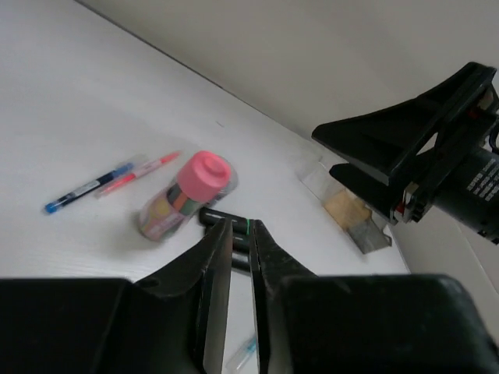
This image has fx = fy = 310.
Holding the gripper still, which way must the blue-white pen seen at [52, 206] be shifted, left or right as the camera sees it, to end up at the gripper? Right
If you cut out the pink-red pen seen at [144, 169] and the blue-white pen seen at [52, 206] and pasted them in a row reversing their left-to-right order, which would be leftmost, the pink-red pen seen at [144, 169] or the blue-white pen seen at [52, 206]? The pink-red pen
